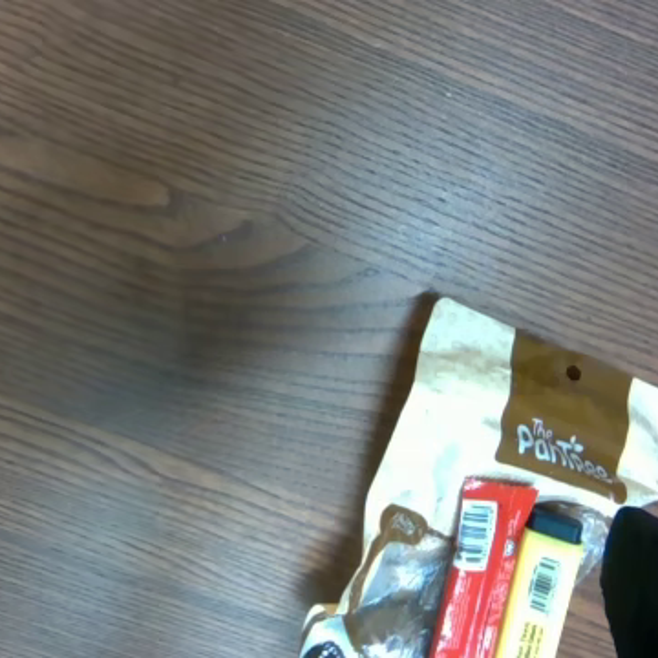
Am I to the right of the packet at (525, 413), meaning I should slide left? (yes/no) no
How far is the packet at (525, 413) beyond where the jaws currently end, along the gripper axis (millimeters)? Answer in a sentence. The approach-axis offset between the TCP and the packet at (525, 413) is 150 millimeters.
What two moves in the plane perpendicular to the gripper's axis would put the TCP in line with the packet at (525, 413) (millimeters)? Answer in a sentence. To line the gripper up with the packet at (525, 413) in its own frame, it should move 110 millimeters to the right and 77 millimeters down.
